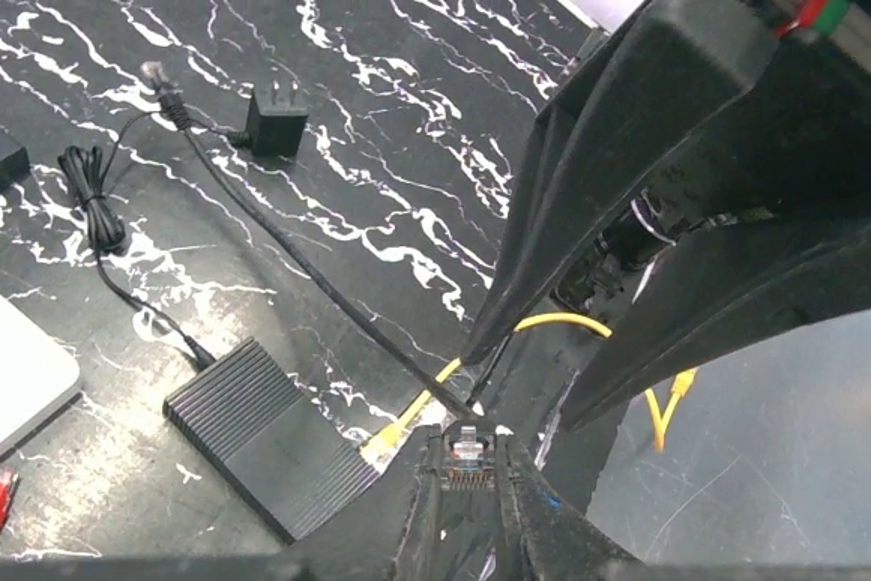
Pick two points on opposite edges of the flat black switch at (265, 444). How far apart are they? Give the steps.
Real span ~ 6.6 cm
Endpoints: (227, 480), (309, 403)
Span in pixels = sqrt((309 - 227)**2 + (480 - 403)**2) = 112 px
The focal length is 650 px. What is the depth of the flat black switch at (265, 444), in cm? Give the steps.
Depth = focal length * real span / span in pixels = 650 * 6.6 / 112 = 38.3 cm
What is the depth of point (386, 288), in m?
0.489
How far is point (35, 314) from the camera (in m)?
0.383
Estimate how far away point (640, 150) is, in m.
0.131
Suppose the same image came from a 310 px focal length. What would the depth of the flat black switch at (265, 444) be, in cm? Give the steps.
Depth = focal length * real span / span in pixels = 310 * 6.6 / 112 = 18.3 cm
